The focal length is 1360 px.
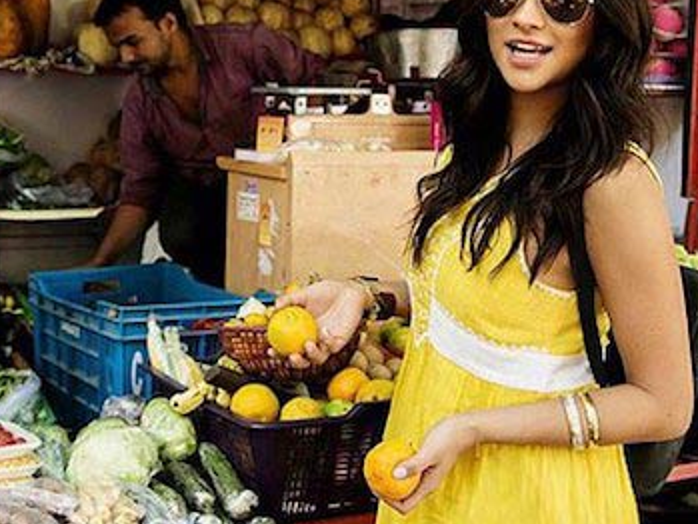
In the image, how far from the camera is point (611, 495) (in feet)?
7.94

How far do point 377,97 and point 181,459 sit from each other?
177cm

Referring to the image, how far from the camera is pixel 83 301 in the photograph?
412cm

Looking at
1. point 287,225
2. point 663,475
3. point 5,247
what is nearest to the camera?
point 663,475

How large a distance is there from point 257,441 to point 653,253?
114 centimetres

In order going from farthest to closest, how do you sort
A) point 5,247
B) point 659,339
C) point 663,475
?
point 5,247 > point 663,475 > point 659,339

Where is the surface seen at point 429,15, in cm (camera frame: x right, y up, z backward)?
(39, 119, -649)

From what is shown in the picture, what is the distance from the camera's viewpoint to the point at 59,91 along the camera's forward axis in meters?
6.13

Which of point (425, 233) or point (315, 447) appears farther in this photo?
point (315, 447)

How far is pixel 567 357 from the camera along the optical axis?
2.33m

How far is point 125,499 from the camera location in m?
2.96

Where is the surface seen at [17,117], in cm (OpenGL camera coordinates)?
(-147, 64, -603)

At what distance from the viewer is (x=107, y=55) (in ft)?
19.0

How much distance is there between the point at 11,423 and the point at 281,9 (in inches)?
127

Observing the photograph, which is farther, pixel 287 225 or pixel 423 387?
pixel 287 225

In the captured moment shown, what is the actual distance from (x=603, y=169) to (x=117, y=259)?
367 centimetres

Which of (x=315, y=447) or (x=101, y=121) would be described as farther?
(x=101, y=121)

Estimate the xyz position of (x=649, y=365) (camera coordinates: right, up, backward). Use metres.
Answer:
(0.49, -0.17, -2.22)

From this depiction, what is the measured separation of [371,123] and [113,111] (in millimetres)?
2174

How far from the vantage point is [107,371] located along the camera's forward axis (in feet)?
11.6

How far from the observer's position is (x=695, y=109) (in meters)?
4.33

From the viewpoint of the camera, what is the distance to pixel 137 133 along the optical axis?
550 centimetres

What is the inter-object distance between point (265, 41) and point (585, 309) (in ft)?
11.5
